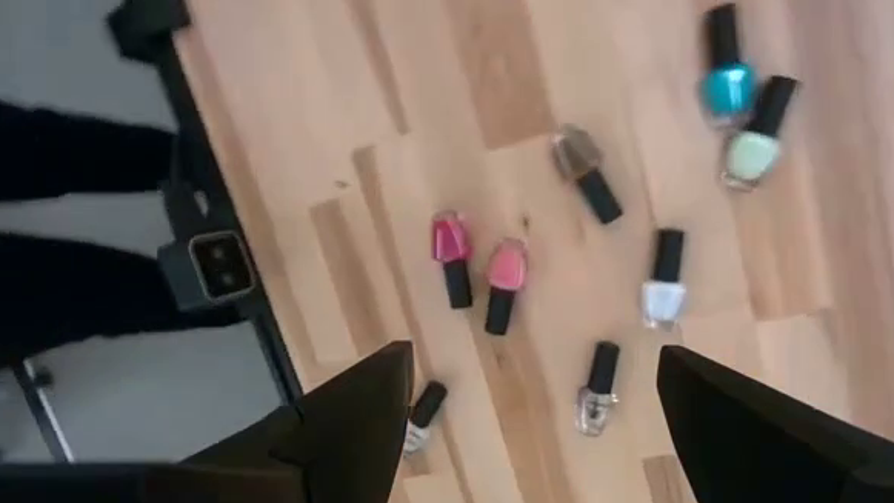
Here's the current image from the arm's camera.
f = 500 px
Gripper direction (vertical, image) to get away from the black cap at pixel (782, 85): down.
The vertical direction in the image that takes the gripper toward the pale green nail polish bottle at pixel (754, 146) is up.
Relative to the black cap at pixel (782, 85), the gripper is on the left.
